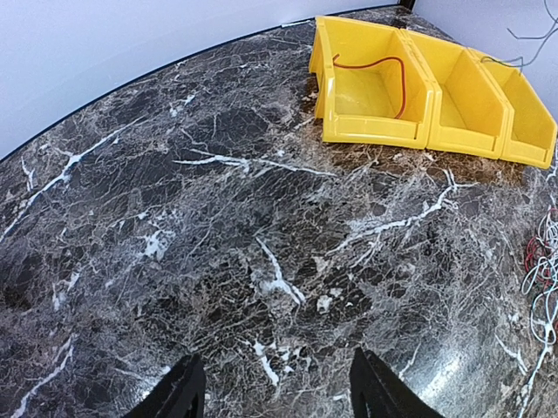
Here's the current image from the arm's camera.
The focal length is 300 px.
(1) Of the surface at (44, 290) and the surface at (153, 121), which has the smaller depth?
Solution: the surface at (44, 290)
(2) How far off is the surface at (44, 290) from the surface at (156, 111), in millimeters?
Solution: approximately 242 millimetres
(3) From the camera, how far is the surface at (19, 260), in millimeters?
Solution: approximately 238 millimetres
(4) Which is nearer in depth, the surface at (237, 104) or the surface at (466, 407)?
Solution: the surface at (466, 407)
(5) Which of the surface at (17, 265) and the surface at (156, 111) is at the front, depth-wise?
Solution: the surface at (17, 265)
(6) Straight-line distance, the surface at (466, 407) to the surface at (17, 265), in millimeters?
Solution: approximately 474 millimetres
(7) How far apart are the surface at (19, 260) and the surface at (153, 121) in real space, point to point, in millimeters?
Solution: approximately 225 millimetres
